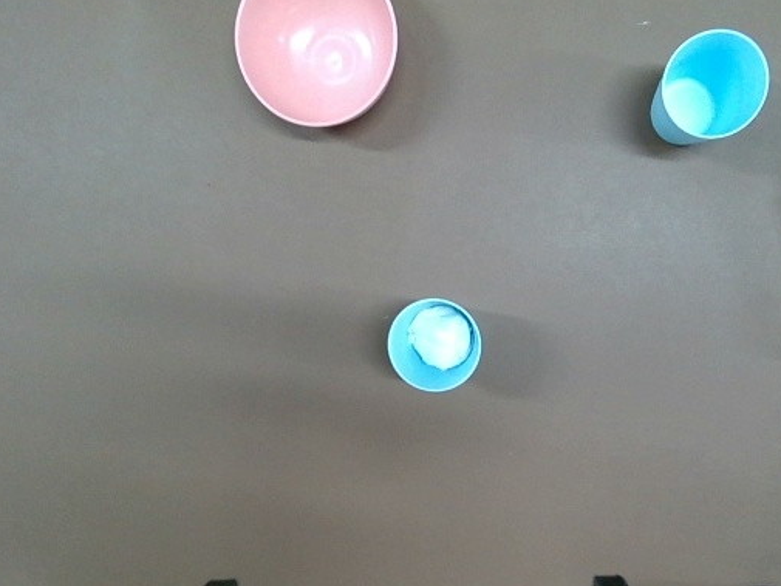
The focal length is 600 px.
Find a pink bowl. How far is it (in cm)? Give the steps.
Pixel: (316, 54)
Edge pixels: (238, 60), (395, 60)
Apparent size = 395 - 238 = 157 px
True size ≈ 13.4 cm
Depth = focal length · true size / apparent size = 600 · 13.4 / 157 = 51.2 cm
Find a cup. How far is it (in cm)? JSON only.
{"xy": [710, 95], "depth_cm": 51.2}
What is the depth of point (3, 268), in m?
0.604
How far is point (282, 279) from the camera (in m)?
0.582
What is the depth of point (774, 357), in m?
0.555
